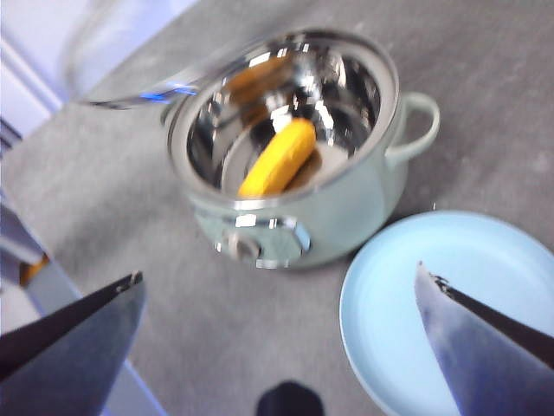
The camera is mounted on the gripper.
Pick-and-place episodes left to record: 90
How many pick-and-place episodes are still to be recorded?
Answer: 90 episodes
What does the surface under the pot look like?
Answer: It is a plain grey surface.
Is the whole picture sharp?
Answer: No, the picture is somewhat soft, and the upper left is clearly blurred.
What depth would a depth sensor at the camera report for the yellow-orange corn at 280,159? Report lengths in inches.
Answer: ~16.3 inches
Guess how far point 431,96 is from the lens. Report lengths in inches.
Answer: ~20.5 inches
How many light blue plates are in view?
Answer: There is one light blue plate.
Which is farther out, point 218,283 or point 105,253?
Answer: Point 105,253
